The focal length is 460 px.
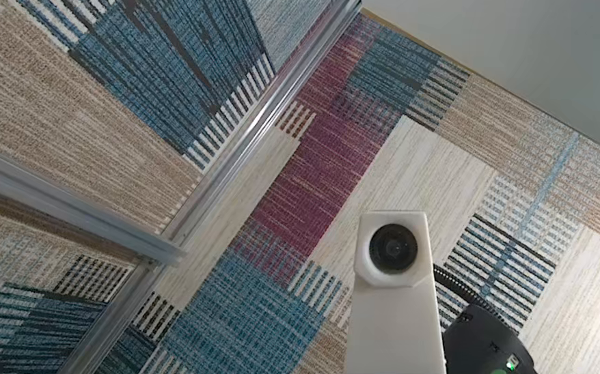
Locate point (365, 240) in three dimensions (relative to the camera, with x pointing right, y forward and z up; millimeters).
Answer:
(32, 215, -24)

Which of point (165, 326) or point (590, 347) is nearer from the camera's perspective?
point (590, 347)

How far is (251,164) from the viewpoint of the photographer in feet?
2.912

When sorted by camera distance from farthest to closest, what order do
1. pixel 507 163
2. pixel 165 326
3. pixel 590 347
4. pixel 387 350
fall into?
pixel 165 326, pixel 507 163, pixel 590 347, pixel 387 350

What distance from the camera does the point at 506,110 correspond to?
798mm

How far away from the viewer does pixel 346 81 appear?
0.899 metres

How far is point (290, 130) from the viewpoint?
2.926 ft

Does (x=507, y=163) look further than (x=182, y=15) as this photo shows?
Yes

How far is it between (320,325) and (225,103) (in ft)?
1.238

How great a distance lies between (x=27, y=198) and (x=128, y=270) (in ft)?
1.025

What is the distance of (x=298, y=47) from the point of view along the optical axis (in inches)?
35.72

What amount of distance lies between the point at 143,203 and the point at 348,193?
1.066 feet

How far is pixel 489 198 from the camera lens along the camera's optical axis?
2.476 ft

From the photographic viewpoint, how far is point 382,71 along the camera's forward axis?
888mm

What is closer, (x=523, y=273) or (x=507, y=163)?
(x=523, y=273)

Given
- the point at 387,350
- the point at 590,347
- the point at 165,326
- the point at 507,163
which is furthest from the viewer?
the point at 165,326

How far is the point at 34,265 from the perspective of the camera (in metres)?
0.680

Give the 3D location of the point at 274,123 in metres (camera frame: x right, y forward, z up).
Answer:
(-0.039, 0.902, 0.107)

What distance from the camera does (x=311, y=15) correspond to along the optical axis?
882mm

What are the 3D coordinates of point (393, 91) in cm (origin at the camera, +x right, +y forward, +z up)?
(18.2, 86.7, 16.6)

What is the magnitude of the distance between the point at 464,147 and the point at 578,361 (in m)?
0.389

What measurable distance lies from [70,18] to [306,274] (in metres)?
0.457

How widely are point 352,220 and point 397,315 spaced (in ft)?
1.967
